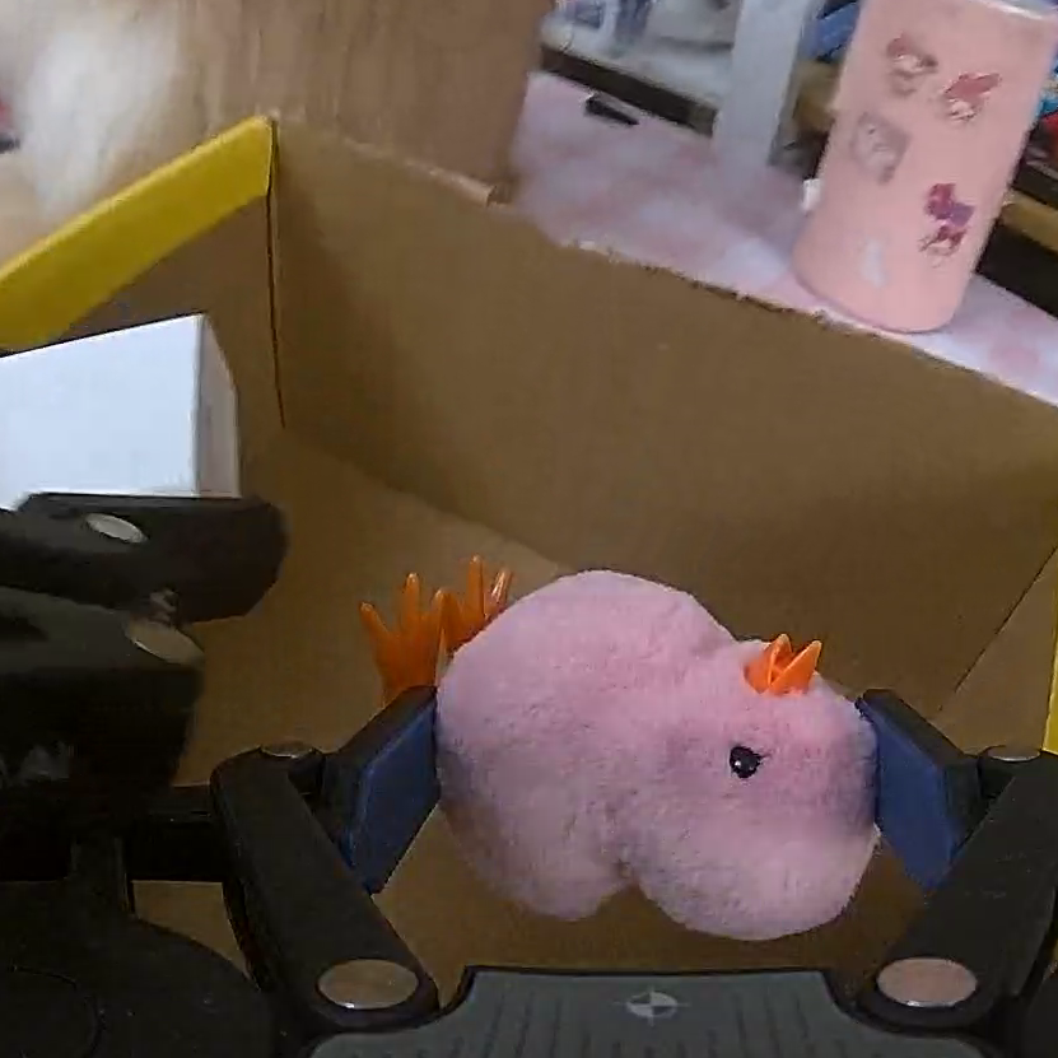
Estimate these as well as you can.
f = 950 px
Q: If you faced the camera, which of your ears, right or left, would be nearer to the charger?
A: right
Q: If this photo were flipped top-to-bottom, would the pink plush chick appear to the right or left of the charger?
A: right
